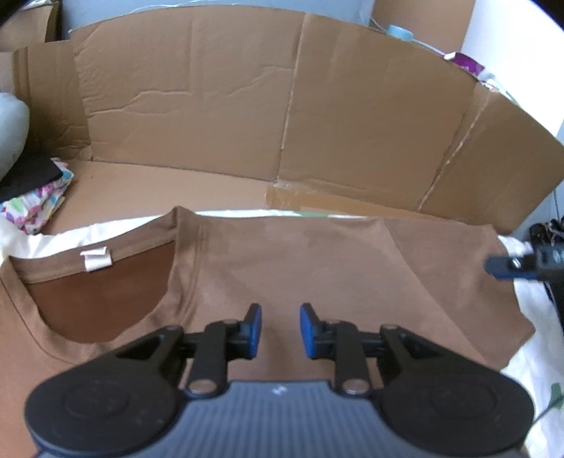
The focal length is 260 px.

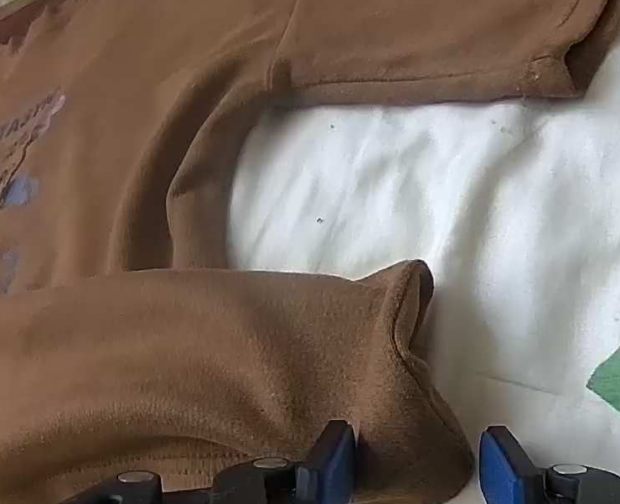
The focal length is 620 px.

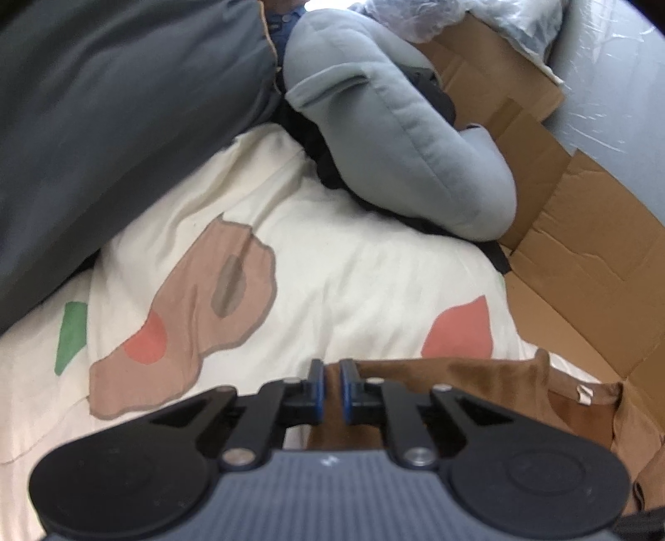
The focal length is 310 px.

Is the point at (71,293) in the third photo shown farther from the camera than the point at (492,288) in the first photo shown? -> No.
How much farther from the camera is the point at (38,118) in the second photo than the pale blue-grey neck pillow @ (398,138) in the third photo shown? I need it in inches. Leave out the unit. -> 7.4
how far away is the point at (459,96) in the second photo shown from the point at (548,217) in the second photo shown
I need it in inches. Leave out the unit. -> 2.2
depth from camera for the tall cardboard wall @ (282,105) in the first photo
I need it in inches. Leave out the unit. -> 9.6
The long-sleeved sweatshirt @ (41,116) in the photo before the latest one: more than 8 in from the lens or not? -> Yes.
